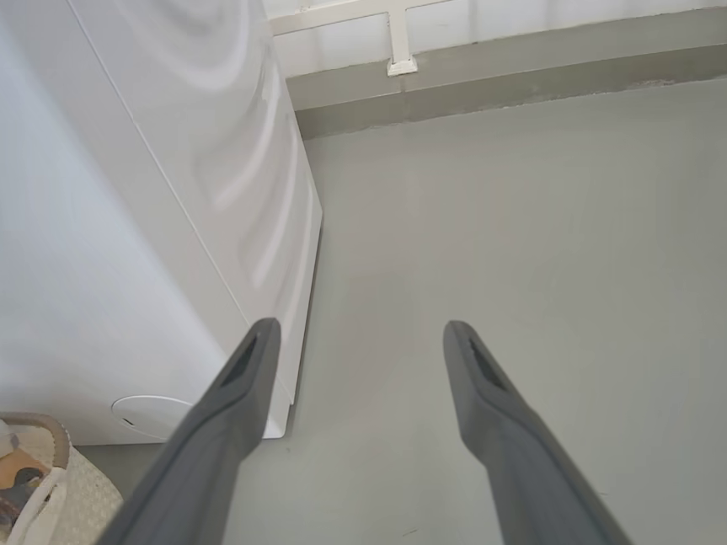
[request] Is the low kerb @ (567, 53) nearer the camera than the round filter cap @ (151, 416), or is it the reverse? Answer in a sentence.
[reply] Of the low kerb @ (567, 53) and the round filter cap @ (151, 416), nearest the camera position is the round filter cap.
[request] Please report the distance between the lens and the cream basket @ (61, 483). (in centimetres) Answer in a sentence.
[reply] The estimated depth of the cream basket @ (61, 483) from the camera is 31.7 cm.
[request] The white washing machine @ (104, 213) is how far from the camera? (in centimetres) Answer in a sentence.
[reply] Looking through the camera, the white washing machine @ (104, 213) is about 22.1 cm away.
[request] depth of the spot at pixel (262, 157)
(in centimetres) Answer in a sentence.
[reply] As far as I can tell, the spot at pixel (262, 157) is 43.6 cm from the camera.
[request] Estimate the camera's range to the spot at pixel (13, 493). (in centimetres) Answer in a sentence.
[reply] The camera is separated from the spot at pixel (13, 493) by 30.5 cm.
[request] How much distance separates the camera from the spot at pixel (334, 243)? (in centimetres) Answer in a sentence.
[reply] The z-distance from the camera to the spot at pixel (334, 243) is 67.1 cm.
[request] What's the range from the camera to the spot at pixel (569, 17)? (in centimetres) Answer in a sentence.
[reply] The estimated depth of the spot at pixel (569, 17) from the camera is 95.2 cm.
[request] Distance from camera to the spot at pixel (105, 148): does it exceed 10 cm?
[reply] Yes
